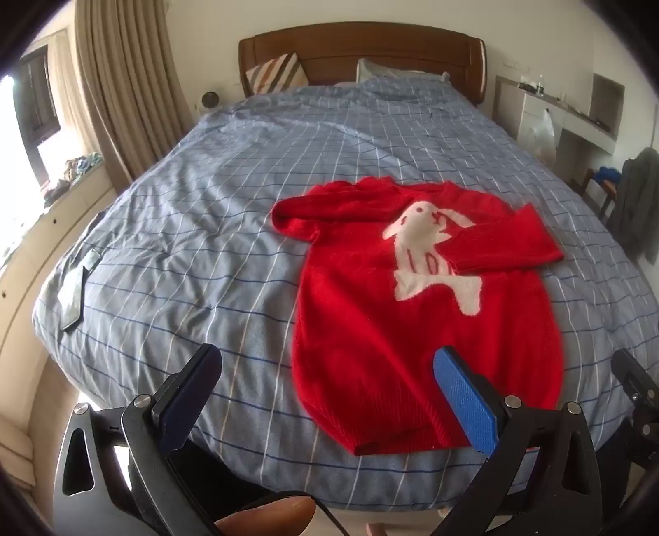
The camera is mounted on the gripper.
depth of pixel (508, 380)
around 7.9 inches

What distance is pixel (172, 146) from the camera at?
around 68.5 inches

Report the depth value at pixel (122, 156).
around 49.5 inches

Could you estimate how far pixel (372, 453) is from the camera?
around 7.9 inches

is pixel (238, 295) behind pixel (326, 139) depth-wise
(yes/no)
no

